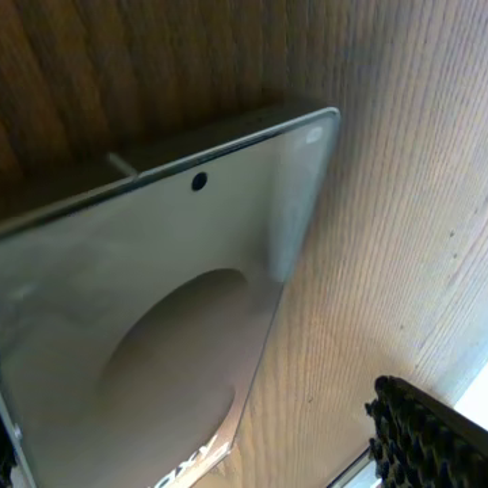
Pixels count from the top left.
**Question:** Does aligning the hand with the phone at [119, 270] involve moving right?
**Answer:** no

